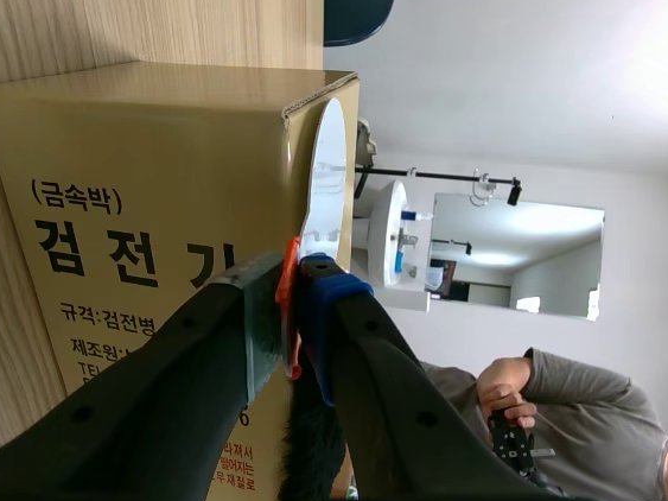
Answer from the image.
depth reading for point <503, 35>: 151 centimeters
depth reading for point <221, 51>: 30 centimeters
depth reading for point <529, 328>: 240 centimeters
depth reading for point <452, 125>: 218 centimeters
depth reading for point <234, 6>: 31 centimeters
depth reading for point <46, 481>: 5 centimeters
